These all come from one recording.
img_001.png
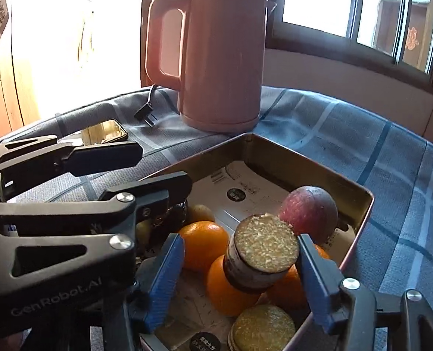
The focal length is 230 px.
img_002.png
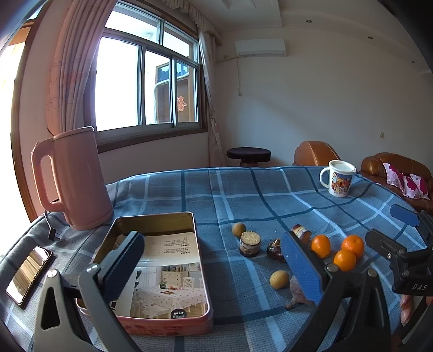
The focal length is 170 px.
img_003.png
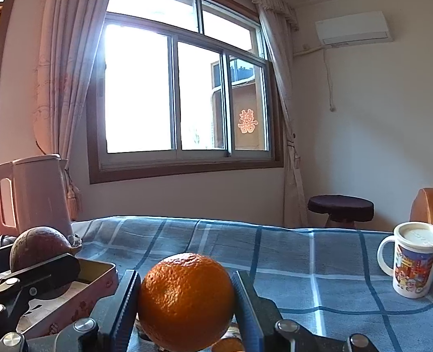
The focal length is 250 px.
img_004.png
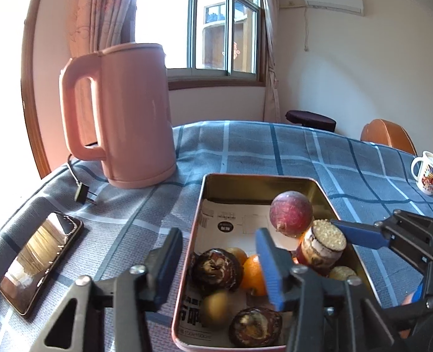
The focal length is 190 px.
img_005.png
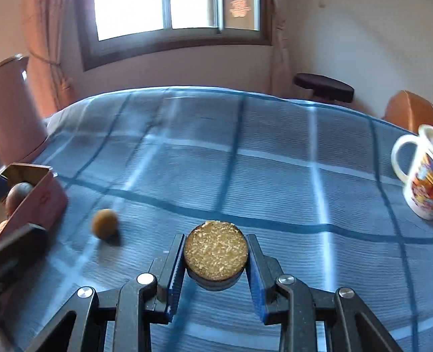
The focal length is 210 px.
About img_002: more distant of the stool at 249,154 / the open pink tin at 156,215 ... The stool
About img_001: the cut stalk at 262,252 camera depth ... 9.8 centimetres
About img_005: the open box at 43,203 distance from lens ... 16.4 centimetres
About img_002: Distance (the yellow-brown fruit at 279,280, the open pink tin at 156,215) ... 22.6 centimetres
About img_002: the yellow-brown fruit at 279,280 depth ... 17.3 centimetres
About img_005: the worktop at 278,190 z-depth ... 21.3 centimetres
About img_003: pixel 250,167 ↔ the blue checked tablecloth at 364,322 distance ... 190.4 centimetres
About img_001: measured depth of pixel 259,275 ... 9.4 centimetres
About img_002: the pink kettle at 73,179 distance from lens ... 27.2 centimetres
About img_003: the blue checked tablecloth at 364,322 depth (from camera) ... 24.0 centimetres
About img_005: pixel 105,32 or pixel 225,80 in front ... Pixel 105,32
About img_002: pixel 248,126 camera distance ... 244.9 centimetres
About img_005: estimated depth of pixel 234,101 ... 29.3 centimetres
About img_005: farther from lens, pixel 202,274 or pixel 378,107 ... Pixel 378,107
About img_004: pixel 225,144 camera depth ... 38.9 centimetres
